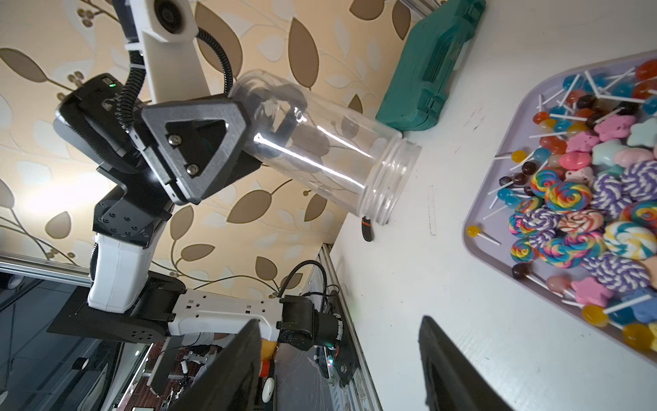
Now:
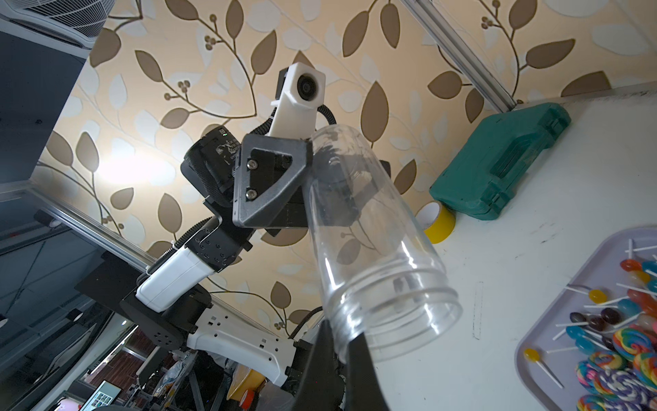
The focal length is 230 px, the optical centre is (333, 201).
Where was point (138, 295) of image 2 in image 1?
[90, 304]
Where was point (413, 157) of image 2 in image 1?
[355, 92]
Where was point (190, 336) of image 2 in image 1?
[170, 324]
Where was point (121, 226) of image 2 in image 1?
[71, 255]
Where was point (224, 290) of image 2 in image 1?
[208, 282]
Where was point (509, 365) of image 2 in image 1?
[459, 245]
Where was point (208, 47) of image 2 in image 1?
[87, 23]
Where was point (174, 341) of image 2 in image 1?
[154, 333]
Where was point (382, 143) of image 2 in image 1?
[320, 86]
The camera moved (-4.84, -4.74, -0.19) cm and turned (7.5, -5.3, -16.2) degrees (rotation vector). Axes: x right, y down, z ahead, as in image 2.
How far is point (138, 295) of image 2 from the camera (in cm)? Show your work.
In image 1: (90, 304)
Lens distortion: small, but non-square pixels can throw off triangulation
Depth by eye ≈ 35.0 cm
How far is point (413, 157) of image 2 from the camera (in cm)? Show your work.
In image 1: (355, 92)
Lens distortion: small, but non-square pixels can throw off triangulation
Depth by eye ≈ 69.0 cm
